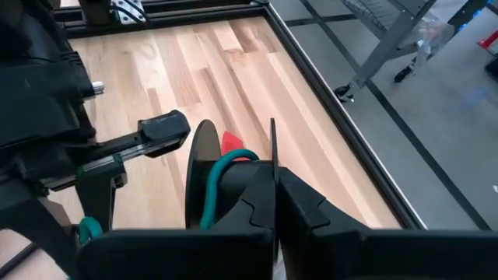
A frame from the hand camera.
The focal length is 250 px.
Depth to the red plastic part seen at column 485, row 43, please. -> The distance from the camera to the red plastic part seen at column 485, row 43 is 88.4 in.
